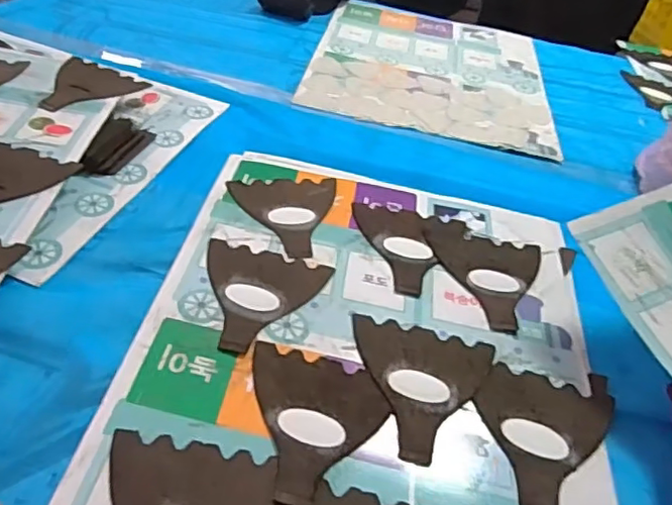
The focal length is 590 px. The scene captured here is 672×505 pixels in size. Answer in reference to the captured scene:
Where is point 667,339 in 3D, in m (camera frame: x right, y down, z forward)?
(0.265, 0.068, 0.505)

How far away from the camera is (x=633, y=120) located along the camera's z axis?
3.061ft

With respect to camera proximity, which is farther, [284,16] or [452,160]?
[284,16]

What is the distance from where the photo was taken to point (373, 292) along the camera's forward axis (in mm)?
575

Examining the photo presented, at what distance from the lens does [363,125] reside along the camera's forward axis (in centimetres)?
79.1

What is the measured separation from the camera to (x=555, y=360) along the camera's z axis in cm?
54.8

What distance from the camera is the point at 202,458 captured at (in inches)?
17.00

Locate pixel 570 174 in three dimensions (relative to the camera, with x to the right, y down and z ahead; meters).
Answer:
(0.300, -0.103, 0.780)

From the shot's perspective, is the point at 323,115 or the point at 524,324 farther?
the point at 323,115

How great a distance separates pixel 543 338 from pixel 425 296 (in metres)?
0.11

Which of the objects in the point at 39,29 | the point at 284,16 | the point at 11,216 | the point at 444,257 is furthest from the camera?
the point at 284,16

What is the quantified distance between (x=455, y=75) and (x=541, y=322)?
0.52m

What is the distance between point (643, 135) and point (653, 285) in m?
0.45

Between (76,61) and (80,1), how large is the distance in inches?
10.67

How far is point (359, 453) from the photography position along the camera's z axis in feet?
1.49

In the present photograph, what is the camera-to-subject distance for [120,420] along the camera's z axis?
0.44 meters

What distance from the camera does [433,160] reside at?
75.8cm

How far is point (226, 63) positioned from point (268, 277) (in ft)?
1.47

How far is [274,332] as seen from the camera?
1.709ft

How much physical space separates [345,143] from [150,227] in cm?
28.4

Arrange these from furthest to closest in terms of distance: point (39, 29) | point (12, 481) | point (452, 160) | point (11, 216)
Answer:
point (39, 29)
point (452, 160)
point (11, 216)
point (12, 481)

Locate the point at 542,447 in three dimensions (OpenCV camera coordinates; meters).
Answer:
(0.157, 0.148, 0.484)

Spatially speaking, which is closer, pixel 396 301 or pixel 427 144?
pixel 396 301
